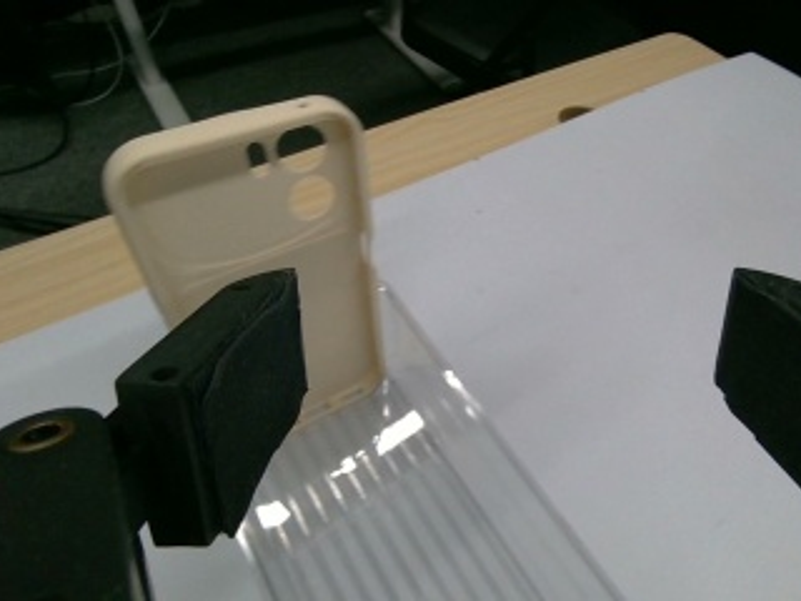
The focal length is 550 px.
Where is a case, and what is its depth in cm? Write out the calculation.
Location: (241, 226)
Edge pixels: (150, 291), (368, 245)
Apparent size = √((368 − 150)² + (291 − 245)²) = 223 px
True size ≈ 8.4 cm
Distance = focal length × true size / apparent size = 550 × 8.4 / 223 = 20.7 cm
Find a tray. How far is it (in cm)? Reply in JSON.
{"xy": [421, 514], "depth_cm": 26.4}
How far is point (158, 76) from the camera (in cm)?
142.6
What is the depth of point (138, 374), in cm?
6.7
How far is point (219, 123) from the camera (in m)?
0.17
